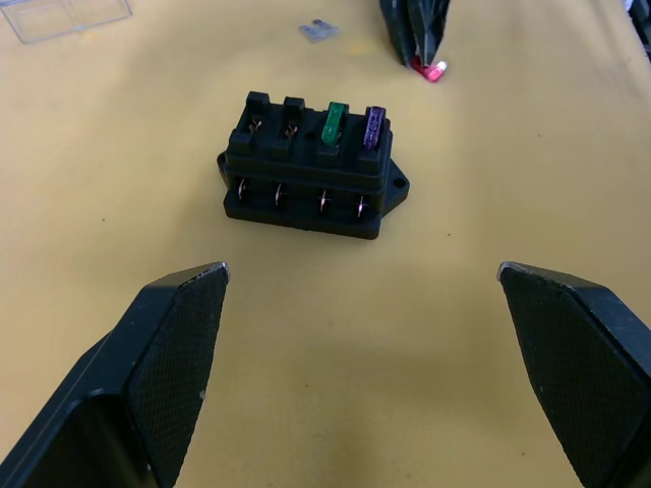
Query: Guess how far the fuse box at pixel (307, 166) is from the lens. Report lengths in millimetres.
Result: 144
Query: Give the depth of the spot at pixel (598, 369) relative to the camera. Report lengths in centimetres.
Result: 6.4
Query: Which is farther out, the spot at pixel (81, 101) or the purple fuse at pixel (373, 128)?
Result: spot at pixel (81, 101)
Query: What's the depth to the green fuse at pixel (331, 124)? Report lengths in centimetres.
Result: 14.5
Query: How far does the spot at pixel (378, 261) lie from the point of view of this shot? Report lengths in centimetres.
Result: 15.1
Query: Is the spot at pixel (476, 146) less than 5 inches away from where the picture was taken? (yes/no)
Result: no
